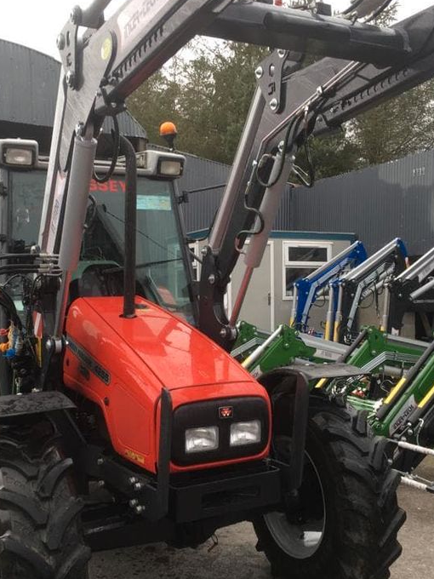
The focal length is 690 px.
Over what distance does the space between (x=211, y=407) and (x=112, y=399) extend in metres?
0.47

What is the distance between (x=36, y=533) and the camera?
7.83 feet

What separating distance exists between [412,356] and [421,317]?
528 centimetres

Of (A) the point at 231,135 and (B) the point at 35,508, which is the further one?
(A) the point at 231,135

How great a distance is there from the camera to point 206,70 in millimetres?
28836

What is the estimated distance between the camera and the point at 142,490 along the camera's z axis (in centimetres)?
263

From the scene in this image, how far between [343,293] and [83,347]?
6262mm

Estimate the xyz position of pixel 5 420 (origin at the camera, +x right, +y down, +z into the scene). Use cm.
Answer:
(-86, 53, 277)

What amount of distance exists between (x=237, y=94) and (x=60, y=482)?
2579cm

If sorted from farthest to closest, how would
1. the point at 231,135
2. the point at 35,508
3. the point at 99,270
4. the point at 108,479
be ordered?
the point at 231,135 > the point at 99,270 > the point at 108,479 > the point at 35,508

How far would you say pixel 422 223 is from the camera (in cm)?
1305

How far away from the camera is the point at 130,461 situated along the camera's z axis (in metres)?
2.81

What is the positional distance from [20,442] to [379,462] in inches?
62.1

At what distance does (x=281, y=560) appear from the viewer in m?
3.39

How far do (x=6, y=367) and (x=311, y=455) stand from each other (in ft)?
5.15

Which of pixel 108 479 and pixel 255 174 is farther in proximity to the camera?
pixel 255 174

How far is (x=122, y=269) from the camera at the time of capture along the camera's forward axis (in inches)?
141

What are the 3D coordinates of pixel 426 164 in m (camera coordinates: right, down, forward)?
(3.88, -2.30, 12.93)

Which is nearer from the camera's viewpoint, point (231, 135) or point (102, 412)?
point (102, 412)

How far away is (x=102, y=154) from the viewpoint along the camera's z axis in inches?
133

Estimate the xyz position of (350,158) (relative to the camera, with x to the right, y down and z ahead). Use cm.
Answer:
(504, -493, 2642)

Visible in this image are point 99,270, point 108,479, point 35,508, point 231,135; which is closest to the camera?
point 35,508

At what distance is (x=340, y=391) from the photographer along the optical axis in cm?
575
